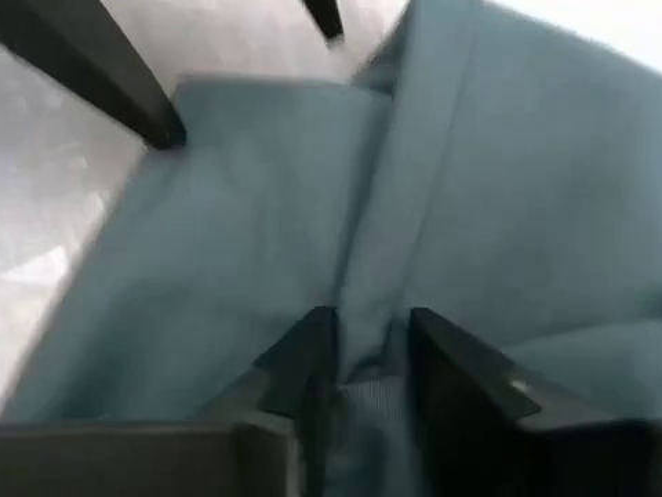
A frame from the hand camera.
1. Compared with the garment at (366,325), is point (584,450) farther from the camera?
nope
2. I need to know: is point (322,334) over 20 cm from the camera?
nope
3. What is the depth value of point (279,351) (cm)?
approximately 8.1 cm
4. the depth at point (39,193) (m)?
approximately 0.134 m
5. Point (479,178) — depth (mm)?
approximately 125 mm
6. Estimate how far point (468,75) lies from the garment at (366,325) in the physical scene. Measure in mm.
approximately 79 mm
